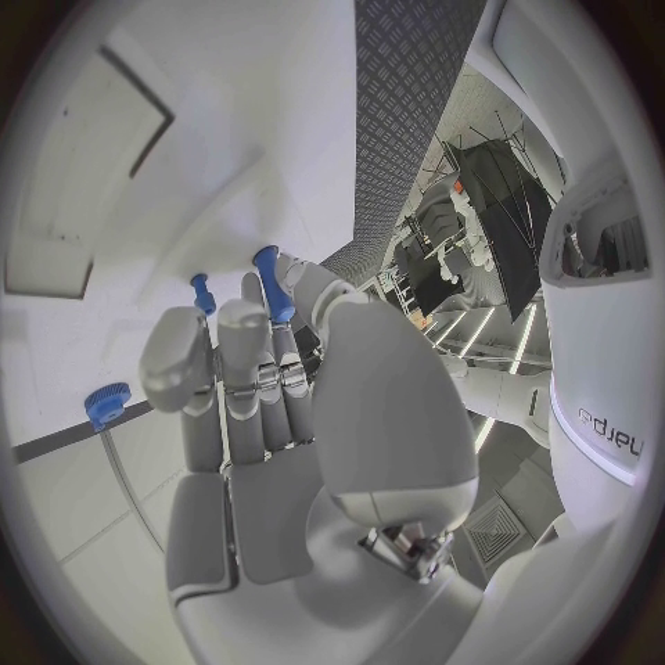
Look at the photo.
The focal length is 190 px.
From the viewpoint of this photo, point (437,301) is 2.583 metres away.
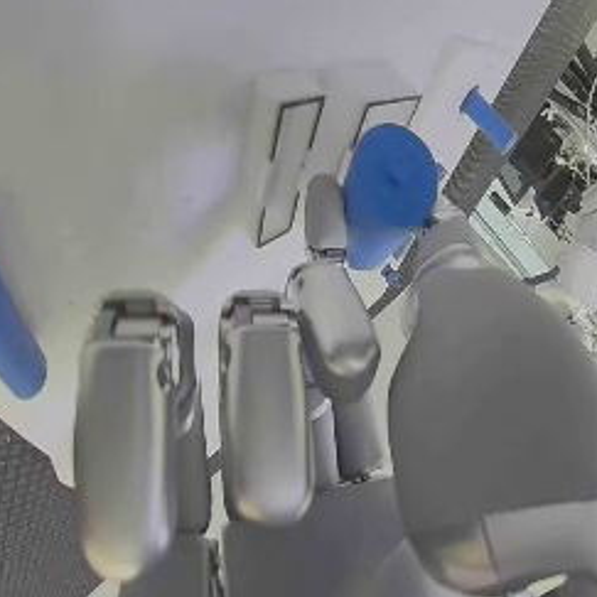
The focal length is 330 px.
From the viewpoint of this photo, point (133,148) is 0.086 metres away.
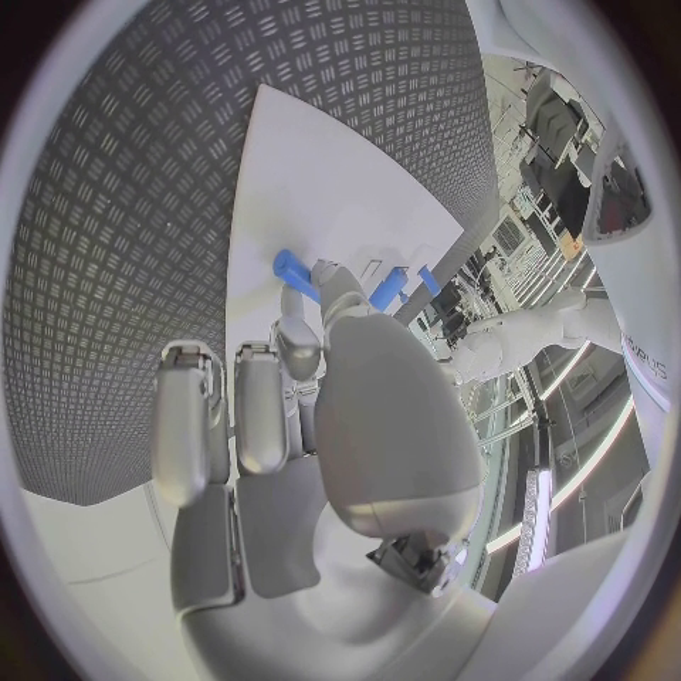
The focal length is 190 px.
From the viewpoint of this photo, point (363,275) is 0.179 metres away.
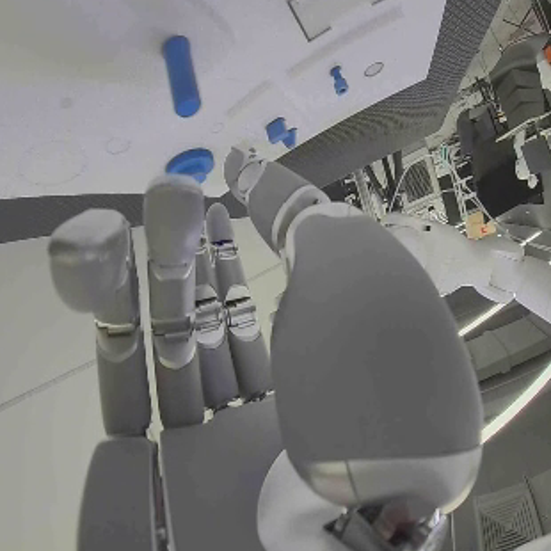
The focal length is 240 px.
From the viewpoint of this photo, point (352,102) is 0.267 metres away.
